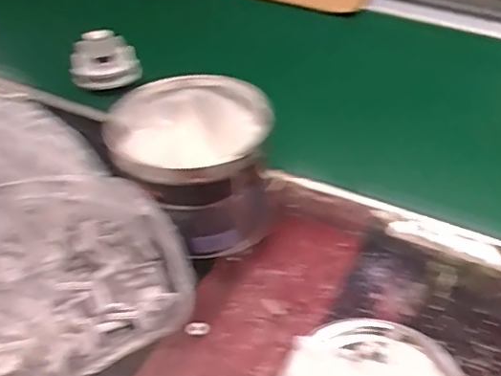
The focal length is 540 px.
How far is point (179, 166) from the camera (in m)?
0.423
